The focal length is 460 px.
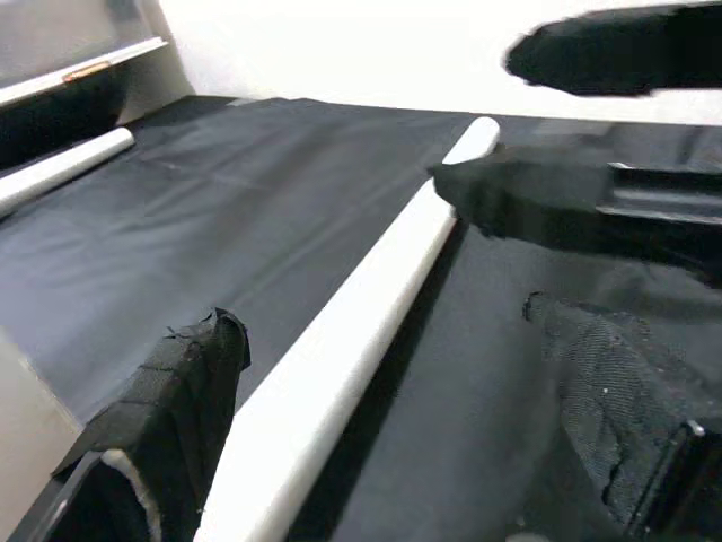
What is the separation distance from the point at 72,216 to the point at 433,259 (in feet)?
1.45

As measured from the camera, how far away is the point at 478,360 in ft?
0.77

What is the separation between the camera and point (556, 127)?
0.47 m

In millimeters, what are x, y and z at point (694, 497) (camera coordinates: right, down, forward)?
(44, 30, 62)

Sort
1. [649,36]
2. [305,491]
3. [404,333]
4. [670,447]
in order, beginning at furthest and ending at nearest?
1. [404,333]
2. [305,491]
3. [649,36]
4. [670,447]

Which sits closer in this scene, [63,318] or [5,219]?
[63,318]

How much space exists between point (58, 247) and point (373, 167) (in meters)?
0.33

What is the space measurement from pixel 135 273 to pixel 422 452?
0.29 meters

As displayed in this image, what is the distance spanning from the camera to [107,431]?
6.1cm

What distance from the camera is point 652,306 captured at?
244 millimetres

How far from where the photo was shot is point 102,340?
1.042ft

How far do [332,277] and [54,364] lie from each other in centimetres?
19.5

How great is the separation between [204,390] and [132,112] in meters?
0.90

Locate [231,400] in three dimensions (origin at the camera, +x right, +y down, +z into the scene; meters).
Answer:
(-0.027, 0.025, 0.092)

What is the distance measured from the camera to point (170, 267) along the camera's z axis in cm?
38.0

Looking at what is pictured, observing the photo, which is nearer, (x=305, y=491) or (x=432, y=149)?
(x=305, y=491)

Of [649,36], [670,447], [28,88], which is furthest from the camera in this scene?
[28,88]

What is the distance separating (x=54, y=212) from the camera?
0.53 meters

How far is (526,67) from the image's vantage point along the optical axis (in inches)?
6.25

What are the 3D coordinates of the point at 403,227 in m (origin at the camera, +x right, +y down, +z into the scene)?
(0.024, -0.030, 0.289)

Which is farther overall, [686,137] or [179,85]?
[179,85]

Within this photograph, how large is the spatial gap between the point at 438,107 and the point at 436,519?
1.595 feet

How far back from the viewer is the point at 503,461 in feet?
0.63
